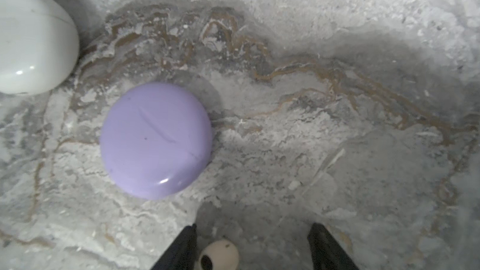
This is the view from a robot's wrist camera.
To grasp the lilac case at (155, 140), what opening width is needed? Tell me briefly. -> Best guess: 0.048 metres.
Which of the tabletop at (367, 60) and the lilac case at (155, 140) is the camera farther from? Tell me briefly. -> the tabletop
